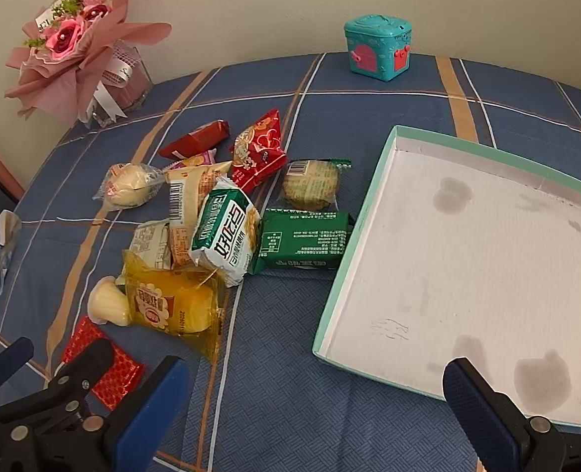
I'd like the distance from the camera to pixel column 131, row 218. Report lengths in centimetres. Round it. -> It's about 33 centimetres away.
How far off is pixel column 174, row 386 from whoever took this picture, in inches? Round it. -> Pixel column 174, row 386 sits about 3 inches away.
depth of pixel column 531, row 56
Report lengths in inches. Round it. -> Approximately 14 inches.
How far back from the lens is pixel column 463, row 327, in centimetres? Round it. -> Estimated at 18 centimetres.
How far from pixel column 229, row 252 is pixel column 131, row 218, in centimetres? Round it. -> Straight line: 18 centimetres.
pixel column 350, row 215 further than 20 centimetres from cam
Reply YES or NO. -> YES
